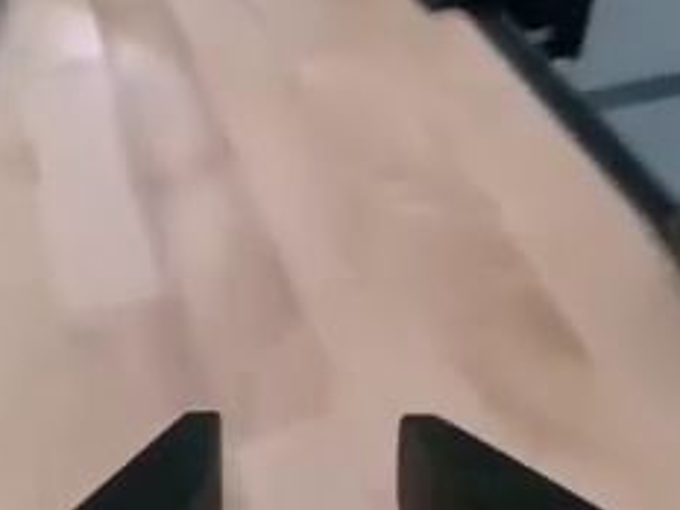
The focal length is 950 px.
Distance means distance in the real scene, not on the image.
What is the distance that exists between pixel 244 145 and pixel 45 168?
0.315 feet

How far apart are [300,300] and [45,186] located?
0.466 ft

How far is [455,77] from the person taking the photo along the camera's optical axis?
19.41 inches

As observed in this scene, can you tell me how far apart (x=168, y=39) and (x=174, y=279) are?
19.0cm

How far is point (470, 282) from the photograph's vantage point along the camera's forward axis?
1.274 feet

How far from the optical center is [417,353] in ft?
1.188

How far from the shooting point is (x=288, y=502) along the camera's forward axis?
314 mm

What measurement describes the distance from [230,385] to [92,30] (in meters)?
0.272

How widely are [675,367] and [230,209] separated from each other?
0.629 ft

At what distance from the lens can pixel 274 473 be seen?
322 mm

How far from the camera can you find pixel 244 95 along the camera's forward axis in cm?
48.4

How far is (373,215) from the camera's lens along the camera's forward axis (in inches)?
16.47

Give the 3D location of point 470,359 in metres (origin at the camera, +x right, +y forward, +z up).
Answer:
(0.047, 0.360, -0.039)

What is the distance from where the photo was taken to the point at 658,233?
0.410m

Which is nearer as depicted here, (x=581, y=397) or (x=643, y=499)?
(x=643, y=499)

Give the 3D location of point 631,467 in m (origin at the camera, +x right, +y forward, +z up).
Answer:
(0.096, 0.327, -0.071)

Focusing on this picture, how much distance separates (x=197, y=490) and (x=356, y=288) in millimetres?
302

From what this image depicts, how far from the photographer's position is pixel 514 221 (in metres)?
0.415

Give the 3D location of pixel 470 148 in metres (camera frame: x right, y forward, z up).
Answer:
(0.059, 0.453, 0.049)
